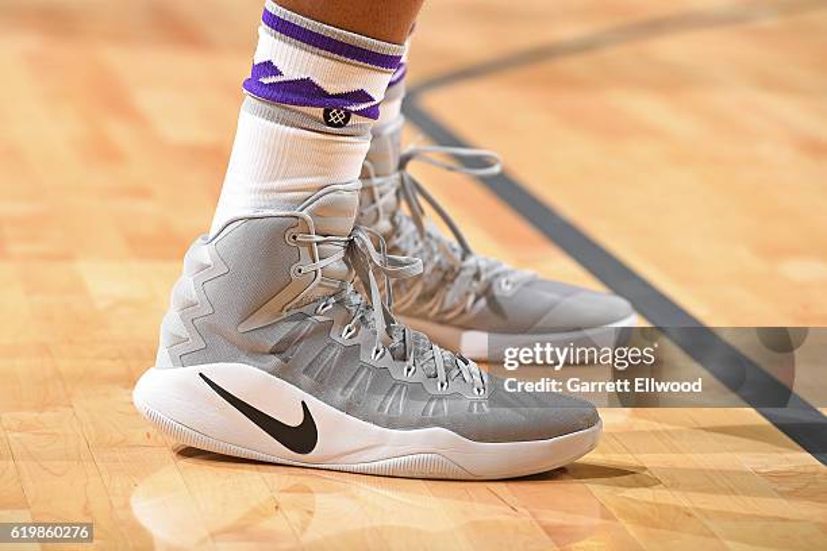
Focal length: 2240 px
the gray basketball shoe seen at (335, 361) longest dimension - 1.0ft
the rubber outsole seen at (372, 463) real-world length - 1.0ft
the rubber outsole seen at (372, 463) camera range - 5.1ft
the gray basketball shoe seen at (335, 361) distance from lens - 5.2ft
